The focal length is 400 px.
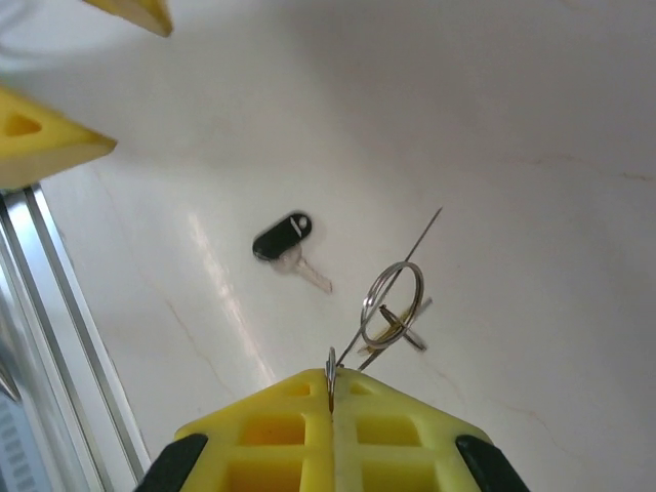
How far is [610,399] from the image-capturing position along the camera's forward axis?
24.7cm

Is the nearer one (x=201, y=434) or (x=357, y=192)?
(x=201, y=434)

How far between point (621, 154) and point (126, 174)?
360 mm

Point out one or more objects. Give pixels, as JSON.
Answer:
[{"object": "small split ring", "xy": [395, 292]}]

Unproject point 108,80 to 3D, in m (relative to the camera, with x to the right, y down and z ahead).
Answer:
(-0.184, -0.140, 0.338)

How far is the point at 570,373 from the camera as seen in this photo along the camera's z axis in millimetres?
252

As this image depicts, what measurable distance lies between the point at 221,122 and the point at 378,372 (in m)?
0.221

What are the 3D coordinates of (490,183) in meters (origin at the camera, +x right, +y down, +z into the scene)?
(0.111, -0.042, 0.271)

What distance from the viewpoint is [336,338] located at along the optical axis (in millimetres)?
283

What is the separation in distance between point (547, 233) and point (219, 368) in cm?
24.7

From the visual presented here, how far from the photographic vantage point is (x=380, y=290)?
28.0 centimetres

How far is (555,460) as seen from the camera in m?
0.250

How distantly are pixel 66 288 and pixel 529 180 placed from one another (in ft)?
1.197

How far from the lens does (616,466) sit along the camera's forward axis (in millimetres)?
244

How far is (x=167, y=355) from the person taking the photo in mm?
307

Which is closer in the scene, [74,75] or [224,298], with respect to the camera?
[224,298]

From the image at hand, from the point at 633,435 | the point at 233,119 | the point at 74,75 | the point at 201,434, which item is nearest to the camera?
the point at 201,434

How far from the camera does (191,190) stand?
314 millimetres
